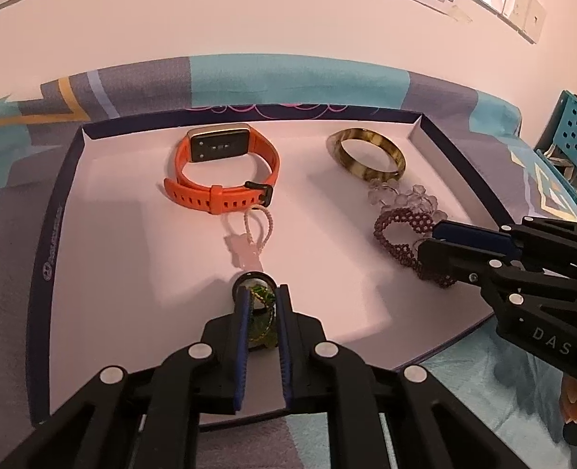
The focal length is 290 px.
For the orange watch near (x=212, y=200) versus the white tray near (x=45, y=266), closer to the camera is the white tray.
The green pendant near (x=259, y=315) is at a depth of 129 mm.
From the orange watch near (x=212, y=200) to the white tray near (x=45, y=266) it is 96 mm.
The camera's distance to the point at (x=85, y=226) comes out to 140 mm.
